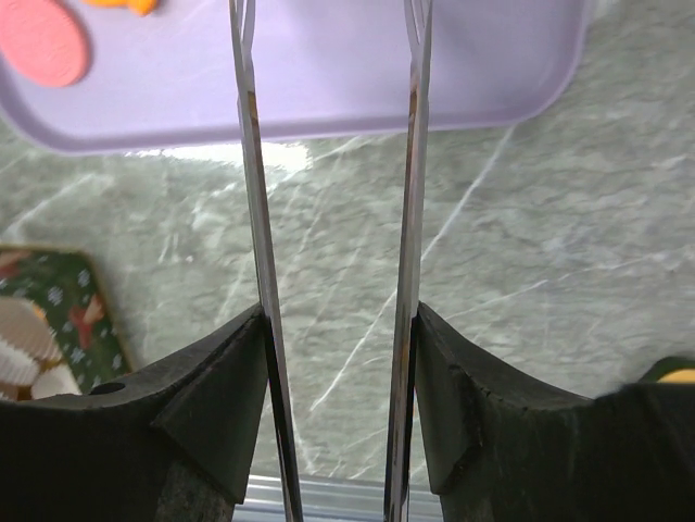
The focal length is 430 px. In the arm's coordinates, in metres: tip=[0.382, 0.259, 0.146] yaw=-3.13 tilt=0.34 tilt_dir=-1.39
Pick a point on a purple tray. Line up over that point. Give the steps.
Purple tray: at (331, 60)
Going straight down, the gripper lands at: (361, 179)
Offset right in the picture: about -0.015 m
Offset up in the picture: about 0.067 m
Picture right, in the arm's axes = (cos(yaw), sin(yaw)) = (cos(-3.13), sin(-3.13)) = (-1.000, -0.012)
Picture up, in the arm's axes = (-sin(yaw), cos(yaw)) = (0.012, -1.000)
Move = offset right * picture right + offset up * picture up = -0.015 * (-1.000, -0.012) + 0.067 * (0.012, -1.000) = (0.016, -0.067) m
Goal = tip + move = (0.382, 0.259) + (0.016, -0.067) = (0.398, 0.192) m
Length of the move = sqrt(0.016^2 + (-0.067)^2) = 0.069 m
Lined up before moving (within 0.02 m)? 0.069 >= 0.02, so no
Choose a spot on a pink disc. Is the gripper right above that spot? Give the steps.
Pink disc: at (45, 46)
Going straight down, the gripper lands at: (361, 179)
Offset right in the picture: about -0.163 m
Offset up in the picture: about 0.075 m
Picture right, in the arm's axes = (cos(yaw), sin(yaw)) = (cos(-3.13), sin(-3.13)) = (-1.000, -0.012)
Picture up, in the arm's axes = (-sin(yaw), cos(yaw)) = (0.012, -1.000)
Move = offset right * picture right + offset up * picture up = -0.163 * (-1.000, -0.012) + 0.075 * (0.012, -1.000) = (0.164, -0.073) m
Goal = tip + move = (0.382, 0.259) + (0.164, -0.073) = (0.546, 0.186) m
Length of the move = sqrt(0.164^2 + (-0.073)^2) = 0.180 m
Lined up (within 0.02 m)? 0.180 >= 0.02, so no
